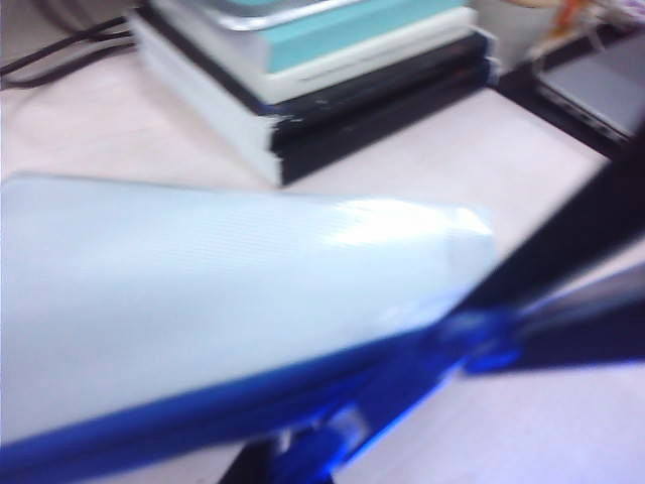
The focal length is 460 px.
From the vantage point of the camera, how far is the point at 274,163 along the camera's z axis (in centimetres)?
34.3

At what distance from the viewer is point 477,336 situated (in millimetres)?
62

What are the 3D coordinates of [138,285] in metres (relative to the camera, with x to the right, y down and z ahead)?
(-0.114, 0.025, 0.272)

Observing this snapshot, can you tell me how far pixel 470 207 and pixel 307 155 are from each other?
5.38 inches

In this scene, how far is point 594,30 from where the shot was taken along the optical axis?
1.917 ft

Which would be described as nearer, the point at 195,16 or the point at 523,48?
the point at 195,16

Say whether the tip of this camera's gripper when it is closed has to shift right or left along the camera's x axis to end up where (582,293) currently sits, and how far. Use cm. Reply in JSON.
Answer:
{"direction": "right", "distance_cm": 4.4}

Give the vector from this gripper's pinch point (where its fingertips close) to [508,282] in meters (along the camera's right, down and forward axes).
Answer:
(0.033, -0.033, -0.035)

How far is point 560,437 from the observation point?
25.7cm

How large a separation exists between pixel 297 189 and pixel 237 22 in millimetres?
122

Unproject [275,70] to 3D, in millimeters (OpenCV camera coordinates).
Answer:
(-40, -124, 330)

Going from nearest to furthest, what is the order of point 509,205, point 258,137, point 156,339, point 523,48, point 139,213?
point 156,339 < point 139,213 < point 258,137 < point 509,205 < point 523,48

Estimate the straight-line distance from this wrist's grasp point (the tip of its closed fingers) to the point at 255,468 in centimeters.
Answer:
1.7

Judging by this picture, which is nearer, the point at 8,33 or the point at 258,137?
the point at 258,137

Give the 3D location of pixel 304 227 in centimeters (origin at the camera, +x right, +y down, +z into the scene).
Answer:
(-1.8, -1.1, 32.1)

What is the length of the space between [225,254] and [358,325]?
9.7cm

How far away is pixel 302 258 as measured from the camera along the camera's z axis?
301mm

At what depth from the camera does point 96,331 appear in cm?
25.1

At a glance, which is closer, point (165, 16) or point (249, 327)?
point (249, 327)

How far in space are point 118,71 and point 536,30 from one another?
0.43 meters

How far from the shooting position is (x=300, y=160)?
1.160 ft

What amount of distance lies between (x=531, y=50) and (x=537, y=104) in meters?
0.09

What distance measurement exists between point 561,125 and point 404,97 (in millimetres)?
174

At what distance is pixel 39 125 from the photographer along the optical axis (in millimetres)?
362

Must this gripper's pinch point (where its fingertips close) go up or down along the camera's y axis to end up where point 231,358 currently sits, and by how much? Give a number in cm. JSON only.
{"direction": "down", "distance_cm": 2.6}

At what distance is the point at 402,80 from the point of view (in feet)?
1.32

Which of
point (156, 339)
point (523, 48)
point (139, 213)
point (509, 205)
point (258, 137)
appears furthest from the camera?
point (523, 48)
